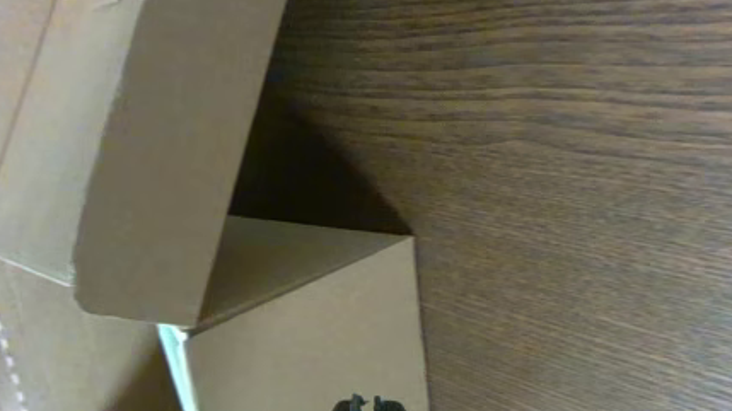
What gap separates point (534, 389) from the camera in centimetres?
19.3

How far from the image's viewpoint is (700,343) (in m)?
0.154

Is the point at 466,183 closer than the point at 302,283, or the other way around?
the point at 302,283

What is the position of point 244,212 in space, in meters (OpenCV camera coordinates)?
(-0.061, 0.004, 0.283)

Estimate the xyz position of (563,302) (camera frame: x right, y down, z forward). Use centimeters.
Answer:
(6.5, 3.2, 17.9)

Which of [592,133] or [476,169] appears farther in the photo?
[476,169]

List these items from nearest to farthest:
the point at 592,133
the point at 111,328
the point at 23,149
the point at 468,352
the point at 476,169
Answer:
the point at 592,133 < the point at 476,169 < the point at 468,352 < the point at 23,149 < the point at 111,328

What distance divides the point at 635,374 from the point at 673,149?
71 millimetres

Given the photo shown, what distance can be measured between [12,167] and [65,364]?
112 millimetres

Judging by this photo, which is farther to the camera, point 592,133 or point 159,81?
point 592,133

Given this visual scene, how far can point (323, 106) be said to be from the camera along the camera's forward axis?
228mm

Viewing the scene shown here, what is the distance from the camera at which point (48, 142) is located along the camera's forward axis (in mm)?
239

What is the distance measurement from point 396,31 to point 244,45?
0.228ft

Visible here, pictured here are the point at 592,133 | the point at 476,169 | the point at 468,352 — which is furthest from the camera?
the point at 468,352

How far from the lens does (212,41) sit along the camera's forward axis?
0.454 ft

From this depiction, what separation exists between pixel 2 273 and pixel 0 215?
0.039 metres

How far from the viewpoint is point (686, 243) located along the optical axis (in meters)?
0.150

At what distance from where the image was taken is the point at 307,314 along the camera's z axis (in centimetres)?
17.2

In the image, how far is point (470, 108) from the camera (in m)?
0.184

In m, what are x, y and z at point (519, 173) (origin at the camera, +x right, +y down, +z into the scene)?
(0.049, -0.010, 0.178)

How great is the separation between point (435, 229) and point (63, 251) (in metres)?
0.136

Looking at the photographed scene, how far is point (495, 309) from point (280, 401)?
0.081 meters

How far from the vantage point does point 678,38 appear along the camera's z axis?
14.0cm
